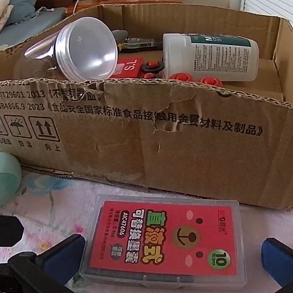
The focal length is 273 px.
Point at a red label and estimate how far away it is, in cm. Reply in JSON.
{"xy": [166, 244], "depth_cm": 14.4}
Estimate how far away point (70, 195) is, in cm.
17.7
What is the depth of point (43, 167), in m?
0.186
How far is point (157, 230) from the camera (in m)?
0.150
